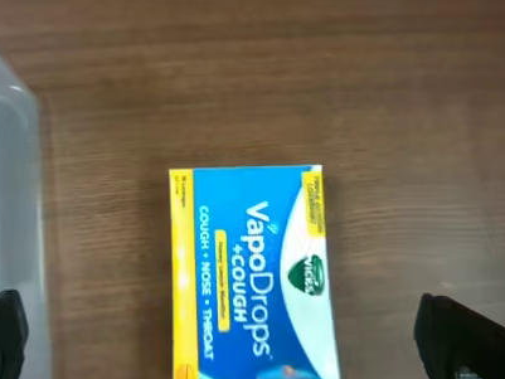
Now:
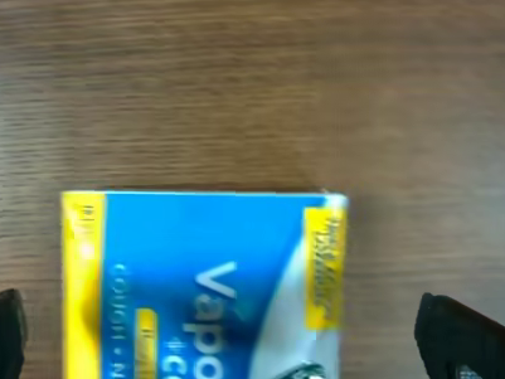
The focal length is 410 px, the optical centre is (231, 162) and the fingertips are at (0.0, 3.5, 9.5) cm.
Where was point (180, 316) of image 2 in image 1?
[239, 233]
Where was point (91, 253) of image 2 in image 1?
[187, 201]
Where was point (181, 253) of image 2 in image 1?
[238, 199]
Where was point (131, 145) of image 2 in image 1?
[193, 153]
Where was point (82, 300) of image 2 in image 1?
[183, 227]
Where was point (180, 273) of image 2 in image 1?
[238, 209]
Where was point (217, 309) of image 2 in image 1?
[259, 227]
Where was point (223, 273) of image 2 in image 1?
[261, 208]
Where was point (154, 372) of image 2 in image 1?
[226, 265]
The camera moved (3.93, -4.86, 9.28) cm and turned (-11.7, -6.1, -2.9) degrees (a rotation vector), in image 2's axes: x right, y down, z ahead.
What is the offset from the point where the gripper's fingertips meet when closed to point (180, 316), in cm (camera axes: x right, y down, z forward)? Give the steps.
Match in image 1: (239, 233)
Lens distortion: small
Without the rotation = (239, 233) rotated by (11.7, 6.1, 2.9) degrees = (281, 150)
Disparity in y = 150 − 316 = -166 px
Pixels from centre = 150 − 162 = -12 px
Depth = (focal length × move down − pixels from centre × move ahead) / disparity = (410 × (-4.86) − (-12) × 9.28) / (-166) = (-1992.6 − (-111.36)) / (-166) = -1881.24 / (-166) = 11.3 cm
Right of the camera = (x − centre x) × depth / focal length = (180 − 231) × 11.3 / 410 = -1.4 cm
Down from the camera = (y − centre y) × depth / focal length = (316 − 162) × 11.3 / 410 = 4.2 cm
From the fingertips = (right, down, depth) − fingertips = (-1.4, 4.2, 11.3) − (0.0, 3.5, 9.5) = (-1.4, 0.7, 1.8) cm
Between the fingers? maybe
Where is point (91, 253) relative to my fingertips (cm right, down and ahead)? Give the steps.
Match in image 1: (187, 201)
Lens distortion: small
Without the rotation = (187, 201) rotated by (11.7, 6.1, 2.9) degrees = (231, 116)
Disparity in x = 231 − 91 = 140 px
Pixels from centre = 231 − 231 = 0 px
Depth = (focal length × move right − pixels from centre × move ahead) / disparity = (410 × 3.93 − 0 × 9.28) / 140 = (1611.3 − 0) / 140 = 1611.3 / 140 = 11.5 cm
Right of the camera = (x − centre x) × depth / focal length = (91 − 231) × 11.5 / 410 = -3.9 cm
Down from the camera = (y − centre y) × depth / focal length = (253 − 162) × 11.5 / 410 = 2.6 cm
From the fingertips = (right, down, depth) − fingertips = (-3.9, 2.6, 11.5) − (0.0, 3.5, 9.5) = (-3.9, -0.9, 2.0) cm
Between the fingers? no
